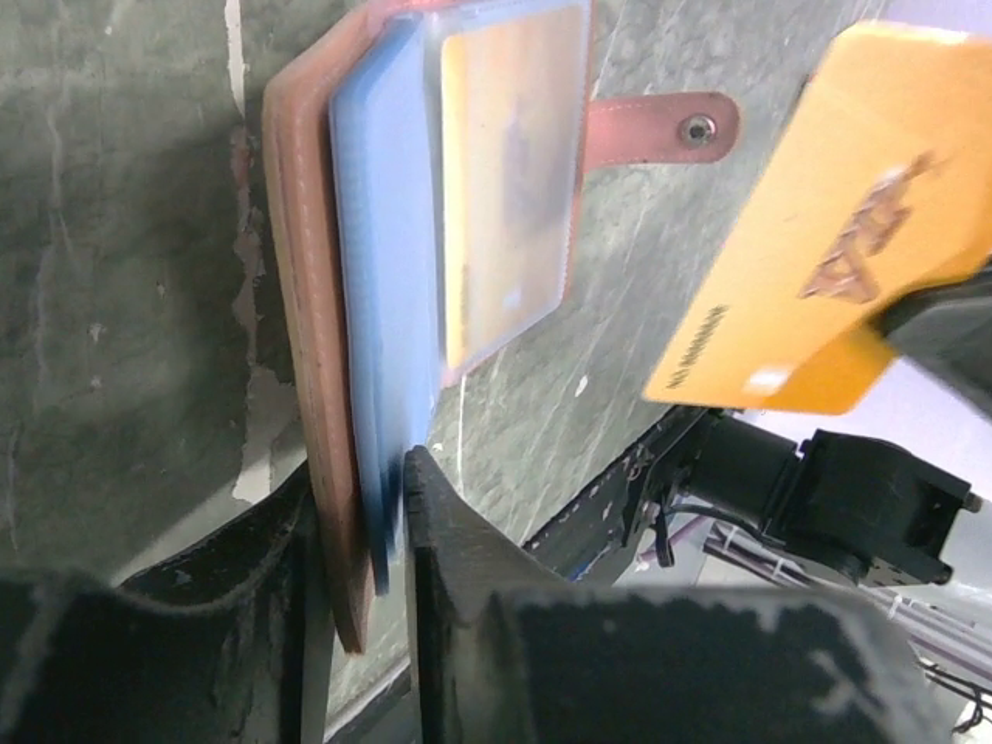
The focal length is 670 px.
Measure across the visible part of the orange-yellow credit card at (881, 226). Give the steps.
Actual span ≈ 8.7 cm
Edges: (782, 410), (983, 39)
Span in pixels = sqrt((983 - 782)^2 + (410 - 39)^2) = 422 px
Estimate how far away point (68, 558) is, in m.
0.125
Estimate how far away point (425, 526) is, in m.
0.097
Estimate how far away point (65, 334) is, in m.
0.109
